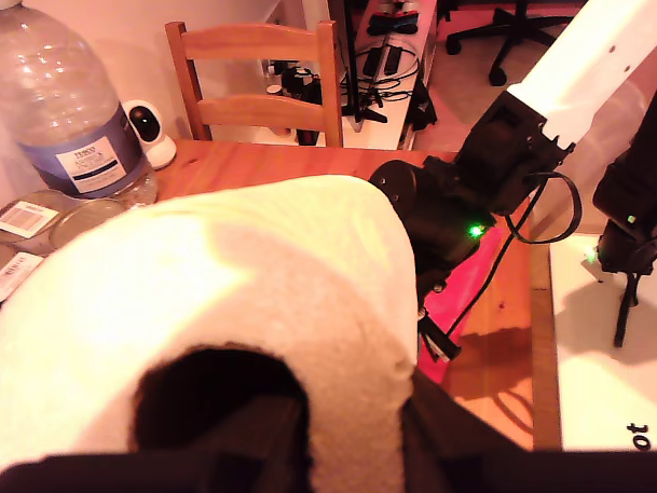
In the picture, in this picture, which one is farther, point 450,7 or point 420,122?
point 450,7

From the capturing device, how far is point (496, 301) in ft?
2.017

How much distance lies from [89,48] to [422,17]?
148.8cm

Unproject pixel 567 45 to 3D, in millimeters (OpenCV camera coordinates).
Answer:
(177, -149, 363)

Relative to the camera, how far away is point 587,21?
35.7cm

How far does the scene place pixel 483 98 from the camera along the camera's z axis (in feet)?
7.208

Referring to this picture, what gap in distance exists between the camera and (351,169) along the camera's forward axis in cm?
83.6

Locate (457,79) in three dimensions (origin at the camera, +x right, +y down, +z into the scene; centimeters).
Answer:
(61.8, -79.8, 234.1)

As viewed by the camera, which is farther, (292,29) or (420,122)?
(420,122)

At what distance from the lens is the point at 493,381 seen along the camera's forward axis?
54.4 cm

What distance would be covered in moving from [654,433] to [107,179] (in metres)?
0.753

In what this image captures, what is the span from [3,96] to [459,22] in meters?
2.580

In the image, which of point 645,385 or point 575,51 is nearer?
point 575,51

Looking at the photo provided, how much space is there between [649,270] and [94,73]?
0.762 metres

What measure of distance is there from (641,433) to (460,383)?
0.582 ft

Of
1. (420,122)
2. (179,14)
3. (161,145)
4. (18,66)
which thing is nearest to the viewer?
(18,66)

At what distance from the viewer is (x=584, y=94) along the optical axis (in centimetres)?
36.3

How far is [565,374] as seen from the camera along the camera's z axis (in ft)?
1.743

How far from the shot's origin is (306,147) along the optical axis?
0.896m

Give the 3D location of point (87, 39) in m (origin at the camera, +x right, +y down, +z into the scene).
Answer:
(-0.393, -0.338, 0.807)

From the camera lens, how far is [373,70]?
5.265ft

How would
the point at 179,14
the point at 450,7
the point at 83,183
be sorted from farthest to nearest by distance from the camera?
the point at 450,7, the point at 179,14, the point at 83,183

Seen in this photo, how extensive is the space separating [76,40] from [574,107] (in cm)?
62.3
